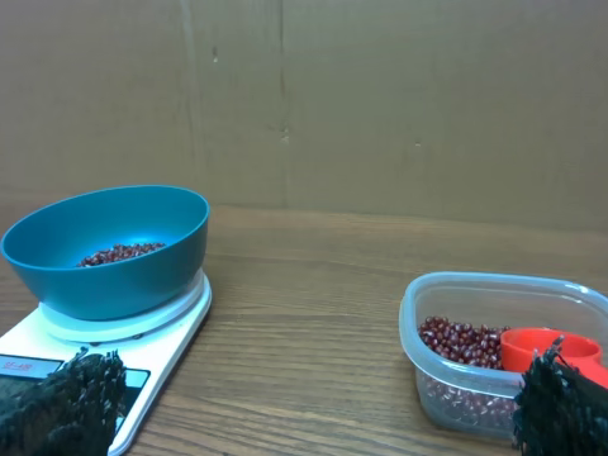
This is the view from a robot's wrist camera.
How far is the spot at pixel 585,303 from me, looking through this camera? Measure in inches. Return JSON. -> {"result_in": 12.0}
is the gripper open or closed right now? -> it's open
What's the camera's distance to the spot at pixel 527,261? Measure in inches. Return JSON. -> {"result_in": 19.2}
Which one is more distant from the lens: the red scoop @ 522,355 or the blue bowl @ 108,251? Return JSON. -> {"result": "blue bowl"}
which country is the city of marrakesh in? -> morocco
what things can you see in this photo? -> a bowl and a clear plastic container both holding small beans, a digital scale, a scoop, a wooden table, a plain wall behind and two dark gripper fingers.
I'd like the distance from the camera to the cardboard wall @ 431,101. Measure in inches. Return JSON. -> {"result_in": 21.2}
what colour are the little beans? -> dark reddish brown
